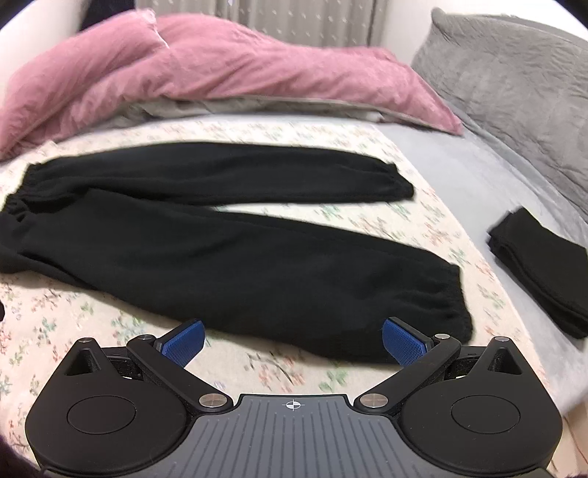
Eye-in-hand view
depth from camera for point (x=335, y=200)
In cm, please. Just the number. 41.6
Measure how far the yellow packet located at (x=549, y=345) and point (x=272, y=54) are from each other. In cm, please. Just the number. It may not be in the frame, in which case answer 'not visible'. not visible
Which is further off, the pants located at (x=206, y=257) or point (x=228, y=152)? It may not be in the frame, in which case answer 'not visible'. point (x=228, y=152)
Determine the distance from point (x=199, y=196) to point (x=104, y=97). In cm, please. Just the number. 55.2
